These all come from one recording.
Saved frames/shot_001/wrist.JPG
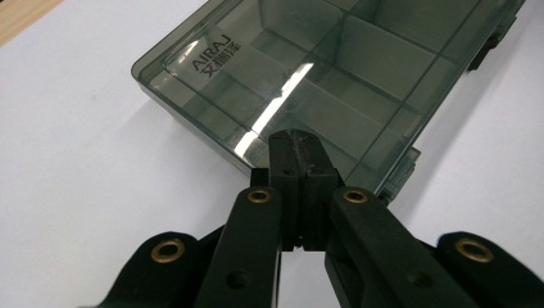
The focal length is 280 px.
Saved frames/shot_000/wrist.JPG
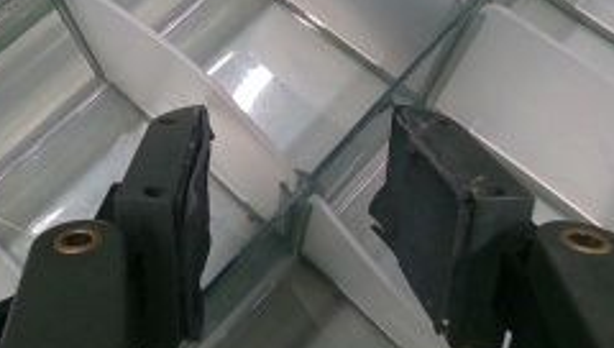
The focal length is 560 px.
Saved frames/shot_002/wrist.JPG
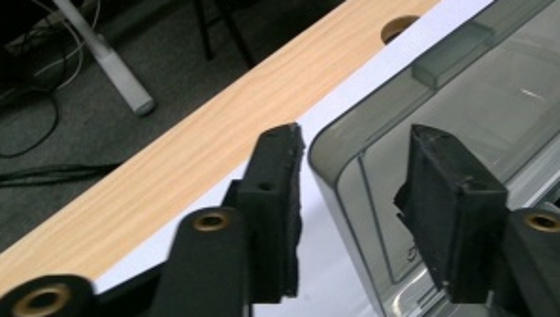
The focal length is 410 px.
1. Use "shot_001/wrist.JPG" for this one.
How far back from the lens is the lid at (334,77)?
Close to 185 mm.
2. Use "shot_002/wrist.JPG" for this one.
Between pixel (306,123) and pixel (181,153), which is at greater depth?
Pixel (181,153) is more distant.
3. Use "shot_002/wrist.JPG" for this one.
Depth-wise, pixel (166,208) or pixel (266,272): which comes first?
It looks like pixel (266,272) is nearer.
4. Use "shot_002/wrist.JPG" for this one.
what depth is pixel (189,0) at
The depth is 1712 mm.
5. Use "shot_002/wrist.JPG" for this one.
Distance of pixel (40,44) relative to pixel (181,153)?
The distance is about 1706 mm.
